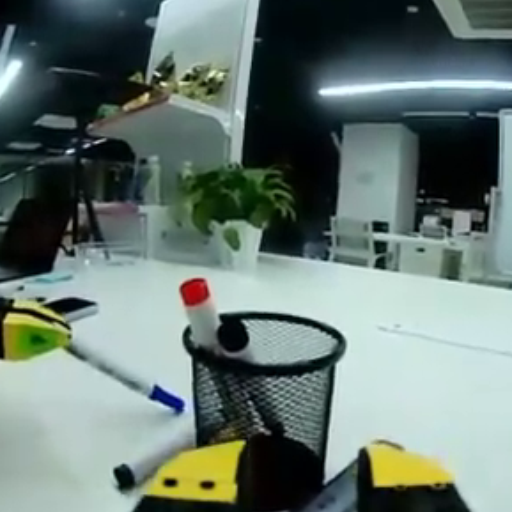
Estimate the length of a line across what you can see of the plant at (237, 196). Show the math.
True span ≈ 16.1 cm
Endpoints: (234, 164), (240, 221)
Span in pixels = √((240 − 234)² + (221 − 164)²) = 57 px
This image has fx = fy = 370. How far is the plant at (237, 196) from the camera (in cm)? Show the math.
Depth = focal length × true span ÷ span in pixels = 370 × 16.1 ÷ 57 = 104.5 cm
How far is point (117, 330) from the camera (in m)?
0.453
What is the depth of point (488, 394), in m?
0.338
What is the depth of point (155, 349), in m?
0.405
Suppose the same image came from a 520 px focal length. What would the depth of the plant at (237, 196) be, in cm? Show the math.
Depth = focal length × true span ÷ span in pixels = 520 × 16.1 ÷ 57 = 146.9 cm
